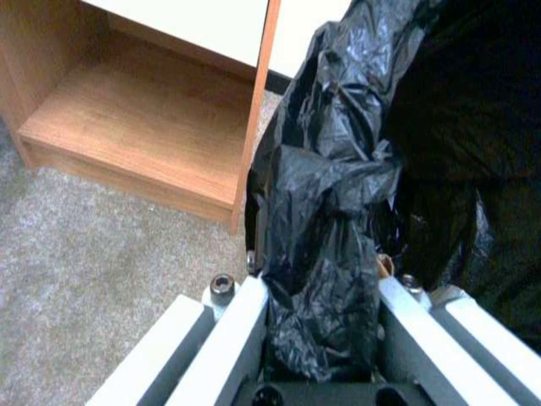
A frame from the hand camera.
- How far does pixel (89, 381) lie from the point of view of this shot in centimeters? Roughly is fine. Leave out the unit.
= 38
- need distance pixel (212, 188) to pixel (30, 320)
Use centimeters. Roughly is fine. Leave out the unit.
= 30
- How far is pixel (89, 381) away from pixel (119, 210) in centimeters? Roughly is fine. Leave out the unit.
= 22
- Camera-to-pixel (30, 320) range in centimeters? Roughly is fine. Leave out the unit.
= 40
